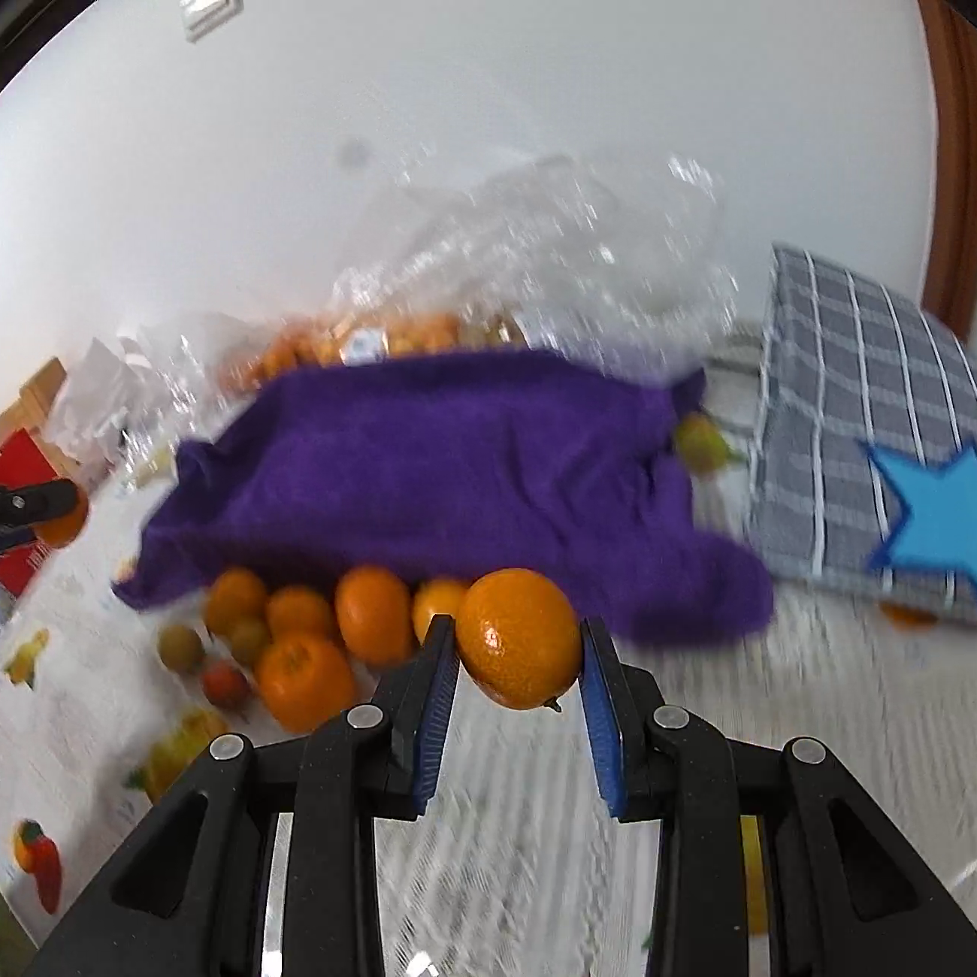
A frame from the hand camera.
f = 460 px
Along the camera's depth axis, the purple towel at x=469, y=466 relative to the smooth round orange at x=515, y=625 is farther.
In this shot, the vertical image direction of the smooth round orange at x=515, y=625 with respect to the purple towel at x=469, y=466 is down.
